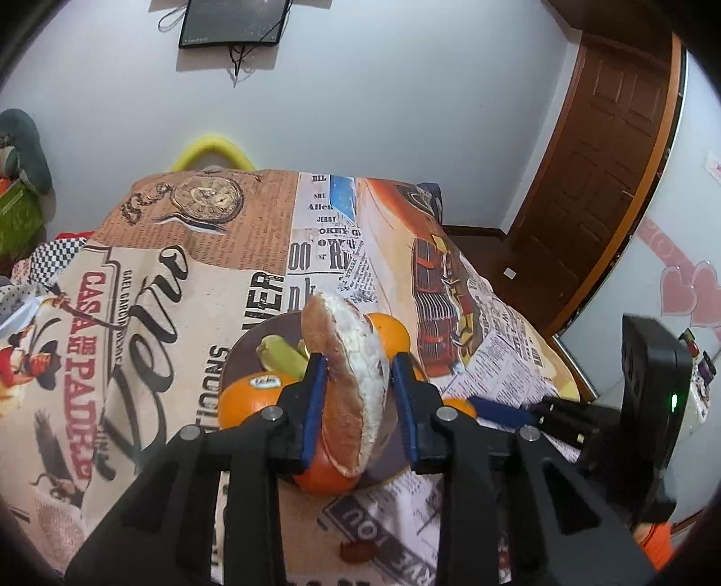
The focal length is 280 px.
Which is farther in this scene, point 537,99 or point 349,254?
point 537,99

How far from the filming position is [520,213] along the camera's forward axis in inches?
74.25

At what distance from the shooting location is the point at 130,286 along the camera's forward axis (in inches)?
9.83

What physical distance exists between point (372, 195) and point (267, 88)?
84.1cm

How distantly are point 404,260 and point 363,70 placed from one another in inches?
42.25

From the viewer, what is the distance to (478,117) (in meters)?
1.30

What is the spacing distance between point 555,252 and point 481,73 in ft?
4.42

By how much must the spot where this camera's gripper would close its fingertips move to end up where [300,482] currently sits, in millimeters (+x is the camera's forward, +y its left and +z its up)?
(15, 39, -89)

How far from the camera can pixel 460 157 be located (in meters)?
1.48

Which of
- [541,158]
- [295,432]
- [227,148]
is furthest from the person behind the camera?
[541,158]

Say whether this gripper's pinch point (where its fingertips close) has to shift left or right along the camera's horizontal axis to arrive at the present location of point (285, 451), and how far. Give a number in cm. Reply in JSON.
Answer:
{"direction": "left", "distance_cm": 2.0}

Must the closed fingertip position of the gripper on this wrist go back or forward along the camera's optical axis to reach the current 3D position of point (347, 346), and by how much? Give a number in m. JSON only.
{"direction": "back", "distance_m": 0.019}

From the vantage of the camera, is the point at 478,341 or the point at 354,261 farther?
the point at 354,261

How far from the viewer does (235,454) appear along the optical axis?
2.24 inches

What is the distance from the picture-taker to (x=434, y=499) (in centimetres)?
18.1

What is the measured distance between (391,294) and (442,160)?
1.40 meters

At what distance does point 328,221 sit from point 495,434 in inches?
16.59

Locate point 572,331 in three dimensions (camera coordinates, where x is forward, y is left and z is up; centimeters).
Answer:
(106.7, -104.1, -20.3)

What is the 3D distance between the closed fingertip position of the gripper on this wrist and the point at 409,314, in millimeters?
222

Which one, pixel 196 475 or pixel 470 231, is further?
pixel 470 231

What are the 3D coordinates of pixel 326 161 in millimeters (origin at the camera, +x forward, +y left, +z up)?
(1217, 163, 617)

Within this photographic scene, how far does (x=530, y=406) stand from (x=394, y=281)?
0.25 meters

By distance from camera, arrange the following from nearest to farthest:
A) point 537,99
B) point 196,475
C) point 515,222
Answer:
point 196,475, point 537,99, point 515,222

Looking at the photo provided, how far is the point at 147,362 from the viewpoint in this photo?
199 mm

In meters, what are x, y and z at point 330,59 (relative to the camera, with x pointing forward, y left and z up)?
(0.865, 0.129, 0.974)

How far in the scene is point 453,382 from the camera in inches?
11.07

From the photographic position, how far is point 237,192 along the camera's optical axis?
0.43 m
